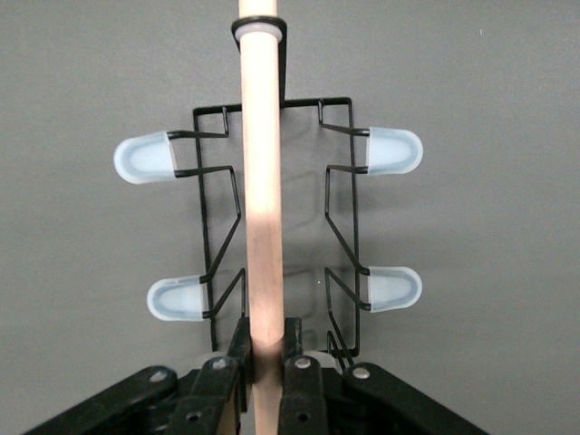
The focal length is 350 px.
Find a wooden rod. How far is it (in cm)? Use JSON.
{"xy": [258, 45], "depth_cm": 12.1}
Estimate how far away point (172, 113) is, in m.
0.29
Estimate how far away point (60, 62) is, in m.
0.28
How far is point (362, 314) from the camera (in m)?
0.32
